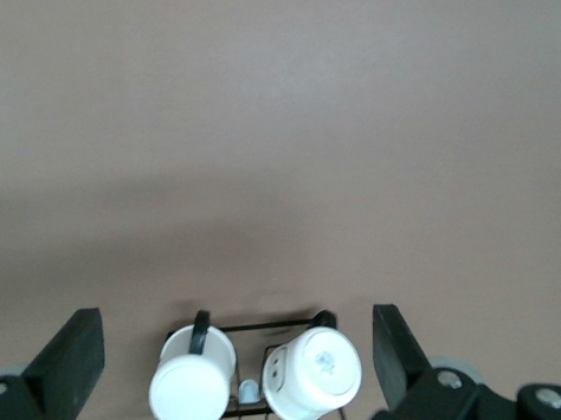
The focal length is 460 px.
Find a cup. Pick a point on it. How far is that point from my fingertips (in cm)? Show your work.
Where the fingertips would meet: pixel (239, 314), depth ≈ 16.4 cm
Cup: pixel (188, 394), depth ≈ 50.2 cm
Forward = object depth − fingertip depth = 50.2 − 16.4 = 33.8 cm
Right of the fingertips ≈ -7.8 cm
Down from the fingertips ≈ 21.3 cm
Total distance = √(forward² + right² + down²) = √(33.8² + (-7.8)² + 21.3²) = 40.7 cm
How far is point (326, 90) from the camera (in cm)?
63.0
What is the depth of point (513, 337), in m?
0.676
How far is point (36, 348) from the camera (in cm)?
64.3
